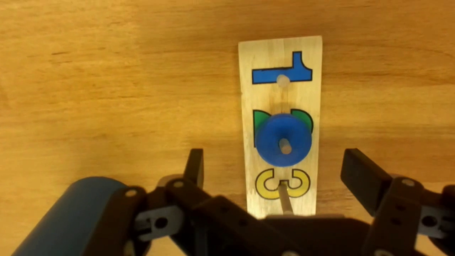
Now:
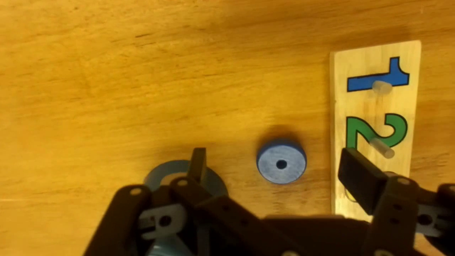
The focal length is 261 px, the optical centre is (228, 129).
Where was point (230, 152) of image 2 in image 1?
[148, 172]
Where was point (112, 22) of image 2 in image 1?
[29, 39]
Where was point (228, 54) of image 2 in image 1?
[143, 79]
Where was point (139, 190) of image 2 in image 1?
on the gripper
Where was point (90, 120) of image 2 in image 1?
[8, 131]
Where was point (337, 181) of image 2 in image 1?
[248, 208]
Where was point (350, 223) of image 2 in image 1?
on the gripper
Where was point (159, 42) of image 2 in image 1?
[76, 62]
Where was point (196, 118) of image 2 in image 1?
[113, 137]
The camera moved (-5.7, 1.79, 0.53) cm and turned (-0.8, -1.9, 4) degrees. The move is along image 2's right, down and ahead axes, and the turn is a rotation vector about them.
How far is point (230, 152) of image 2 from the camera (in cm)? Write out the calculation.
Match in image 1: (148, 172)
Lens distortion: small
Without the rotation = (148, 172) rotated by (0.8, 1.9, -4) degrees = (161, 173)
Disparity in x = 161 - 230 = -69 px
Pixels from centre = 161 - 228 = -67 px
Depth = (focal length * move right - pixels from centre * move ahead) / disparity = (261 * (-5.7) - (-67) * 0.53) / (-69) = (-1487.7 - (-35.51)) / (-69) = -1452.19 / (-69) = 21.0 cm
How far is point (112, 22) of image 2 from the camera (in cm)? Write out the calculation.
Match in image 1: (29, 39)
Lens distortion: small
Without the rotation = (29, 39) rotated by (0.8, 1.9, -4) degrees = (36, 51)
Disparity in x = 36 - 112 = -76 px
Pixels from centre = 36 - 228 = -192 px
Depth = (focal length * move right - pixels from centre * move ahead) / disparity = (261 * (-5.7) - (-192) * 0.53) / (-76) = (-1487.7 - (-101.76)) / (-76) = -1385.94 / (-76) = 18.2 cm
